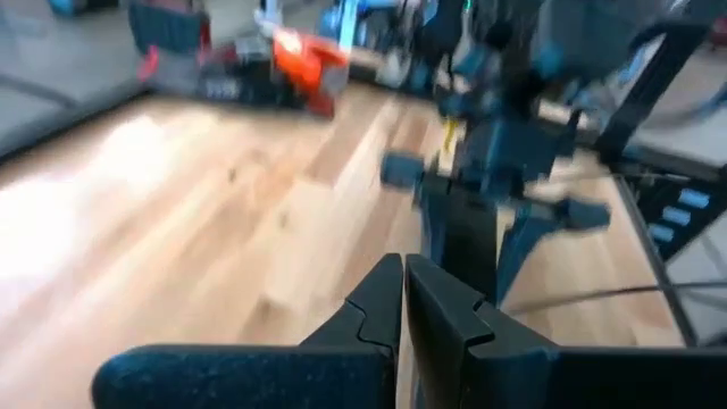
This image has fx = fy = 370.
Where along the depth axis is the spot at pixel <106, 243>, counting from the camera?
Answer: 34.1 centimetres or so.
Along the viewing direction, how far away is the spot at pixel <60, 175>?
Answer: Depth: 39.6 centimetres.
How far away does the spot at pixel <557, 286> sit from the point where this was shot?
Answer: It's about 40.5 centimetres away.
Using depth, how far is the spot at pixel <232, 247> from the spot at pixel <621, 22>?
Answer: I'd say 35.1 centimetres.
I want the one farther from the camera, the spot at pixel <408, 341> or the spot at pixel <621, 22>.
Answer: The spot at pixel <408, 341> is deeper.
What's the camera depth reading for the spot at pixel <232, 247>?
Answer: Its depth is about 36.5 centimetres.
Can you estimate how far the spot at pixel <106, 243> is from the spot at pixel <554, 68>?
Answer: Around 39.6 centimetres.
